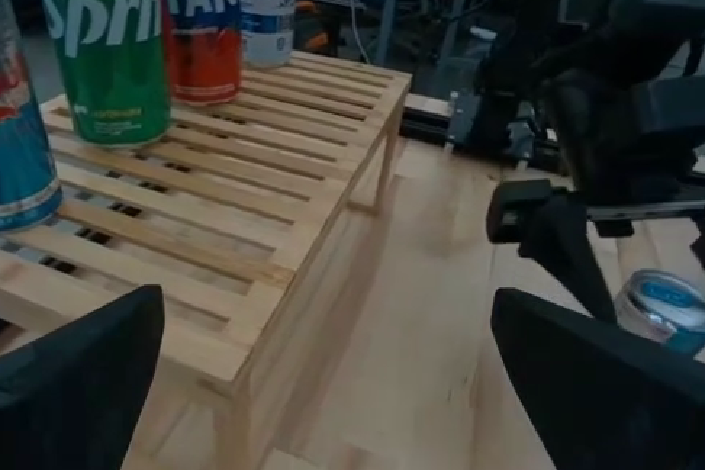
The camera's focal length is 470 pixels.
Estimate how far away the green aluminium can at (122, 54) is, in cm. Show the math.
True size: about 6.1 cm
Edge pixels: (59, 59), (164, 52)
Size in the image = sqrt((164 - 59)^2 + (59 - 52)^2) = 105 px
Distance = focal length * true size / size in the image = 470 * 6.1 / 105 = 27.3 cm
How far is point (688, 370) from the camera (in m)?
0.068
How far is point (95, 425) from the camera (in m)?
0.076
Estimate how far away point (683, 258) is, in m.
0.548
